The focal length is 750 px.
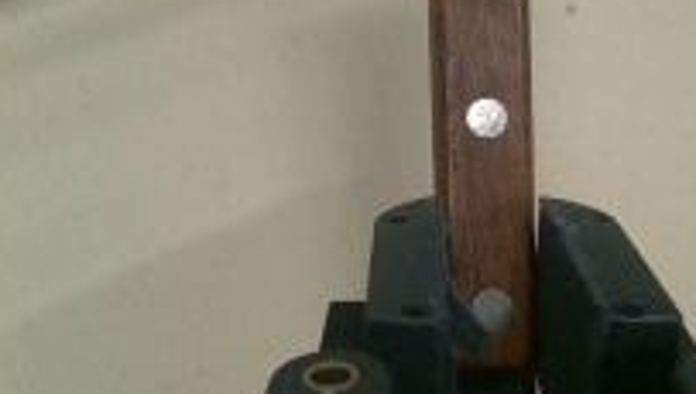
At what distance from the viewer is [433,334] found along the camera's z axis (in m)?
0.075

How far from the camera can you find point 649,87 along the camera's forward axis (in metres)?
0.161

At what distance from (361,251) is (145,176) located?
0.040 m

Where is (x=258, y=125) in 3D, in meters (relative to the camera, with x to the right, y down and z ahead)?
(-0.016, -0.013, 0.141)

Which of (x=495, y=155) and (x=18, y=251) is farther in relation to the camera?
(x=18, y=251)

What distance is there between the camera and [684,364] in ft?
0.236

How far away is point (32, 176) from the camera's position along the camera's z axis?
131 millimetres

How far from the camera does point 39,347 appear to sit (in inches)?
4.71

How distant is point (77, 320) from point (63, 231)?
0.016 meters

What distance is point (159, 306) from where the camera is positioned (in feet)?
0.409

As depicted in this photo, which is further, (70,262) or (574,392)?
(70,262)

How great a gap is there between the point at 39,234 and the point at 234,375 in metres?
0.040

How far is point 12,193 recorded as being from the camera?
0.129 meters

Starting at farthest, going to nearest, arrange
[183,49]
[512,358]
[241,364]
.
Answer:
[183,49], [241,364], [512,358]

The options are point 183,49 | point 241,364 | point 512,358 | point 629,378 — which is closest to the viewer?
point 629,378

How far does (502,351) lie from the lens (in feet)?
0.315

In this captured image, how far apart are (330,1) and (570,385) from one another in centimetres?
9.9

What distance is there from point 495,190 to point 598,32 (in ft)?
0.269

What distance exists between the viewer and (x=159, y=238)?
5.10 inches

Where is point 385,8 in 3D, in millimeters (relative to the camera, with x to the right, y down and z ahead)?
(8, -39, 156)

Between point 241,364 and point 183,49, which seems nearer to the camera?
point 241,364

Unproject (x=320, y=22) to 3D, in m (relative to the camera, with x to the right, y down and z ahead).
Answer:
(-0.005, -0.035, 0.153)
